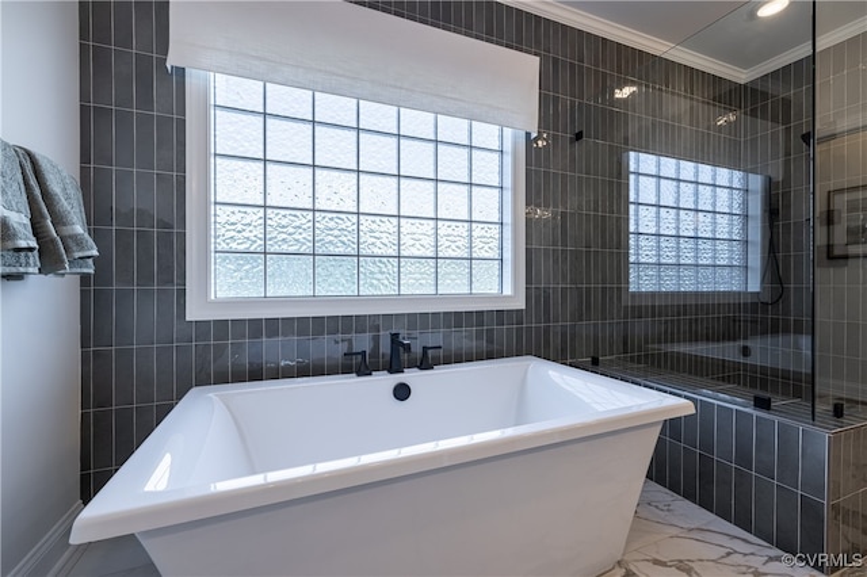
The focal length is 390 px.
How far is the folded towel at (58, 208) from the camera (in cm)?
124.0
